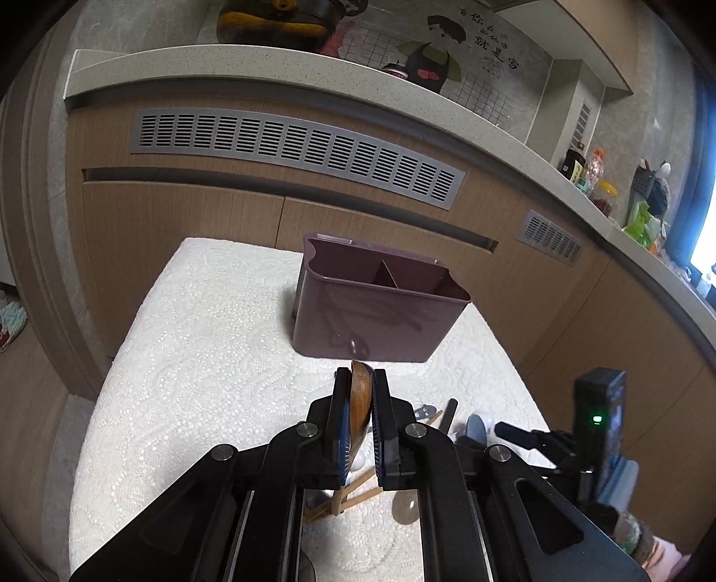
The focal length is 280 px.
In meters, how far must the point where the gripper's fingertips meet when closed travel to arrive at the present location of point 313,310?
0.134

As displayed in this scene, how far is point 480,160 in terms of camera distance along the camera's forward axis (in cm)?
41.6

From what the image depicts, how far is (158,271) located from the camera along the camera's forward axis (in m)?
0.438

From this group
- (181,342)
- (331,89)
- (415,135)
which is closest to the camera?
(181,342)

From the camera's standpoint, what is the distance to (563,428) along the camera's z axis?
623 millimetres

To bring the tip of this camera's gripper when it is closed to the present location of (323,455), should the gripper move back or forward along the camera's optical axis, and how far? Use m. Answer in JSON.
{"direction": "back", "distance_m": 0.061}

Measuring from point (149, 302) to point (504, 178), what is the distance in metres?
0.618

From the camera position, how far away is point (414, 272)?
1.116 feet

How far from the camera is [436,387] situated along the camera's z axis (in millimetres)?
315

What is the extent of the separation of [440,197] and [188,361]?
45.9 cm

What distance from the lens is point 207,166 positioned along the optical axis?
0.351 m

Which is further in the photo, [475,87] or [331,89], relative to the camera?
[475,87]

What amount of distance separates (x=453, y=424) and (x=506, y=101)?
1192 mm

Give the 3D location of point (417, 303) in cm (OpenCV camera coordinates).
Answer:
(5.9, 0.1, 27.2)

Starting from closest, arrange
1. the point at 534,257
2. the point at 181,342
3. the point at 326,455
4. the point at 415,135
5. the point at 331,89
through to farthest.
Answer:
the point at 326,455 → the point at 181,342 → the point at 331,89 → the point at 415,135 → the point at 534,257

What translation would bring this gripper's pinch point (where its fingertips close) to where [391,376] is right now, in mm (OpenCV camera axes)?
(38, 50, 179)

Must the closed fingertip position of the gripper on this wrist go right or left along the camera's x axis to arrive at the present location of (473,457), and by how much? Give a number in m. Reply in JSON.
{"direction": "right", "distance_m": 0.034}

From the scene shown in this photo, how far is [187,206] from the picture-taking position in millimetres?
383

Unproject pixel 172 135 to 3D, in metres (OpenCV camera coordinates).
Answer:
(-0.297, -0.266, 0.302)

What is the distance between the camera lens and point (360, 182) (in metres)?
0.420

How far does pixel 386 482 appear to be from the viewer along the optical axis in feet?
0.207

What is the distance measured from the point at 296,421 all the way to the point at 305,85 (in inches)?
16.49

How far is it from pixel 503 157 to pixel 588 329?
0.590 m

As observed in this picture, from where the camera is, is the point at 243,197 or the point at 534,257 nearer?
the point at 243,197

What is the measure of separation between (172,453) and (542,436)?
33.6 centimetres

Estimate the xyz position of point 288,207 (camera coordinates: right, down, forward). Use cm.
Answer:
(-11.7, -15.8, 42.8)

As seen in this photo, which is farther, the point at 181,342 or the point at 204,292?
the point at 204,292
